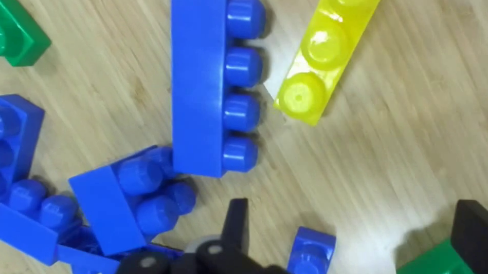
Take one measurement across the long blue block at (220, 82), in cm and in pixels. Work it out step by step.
True size ≈ 6.1 cm
Endpoints: (172, 82), (258, 82)
Size in the image = 258 - 172 = 86 px
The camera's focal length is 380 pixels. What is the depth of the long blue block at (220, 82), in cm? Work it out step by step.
Distance from the camera = focal length × true size / size in the image = 380 × 6.1 / 86 = 27.0 cm
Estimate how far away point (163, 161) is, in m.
0.290
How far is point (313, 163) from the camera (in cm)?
29.4
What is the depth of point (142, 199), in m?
0.285
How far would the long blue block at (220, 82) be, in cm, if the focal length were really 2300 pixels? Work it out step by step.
Distance from the camera = focal length × true size / size in the image = 2300 × 6.1 / 86 = 163.1 cm
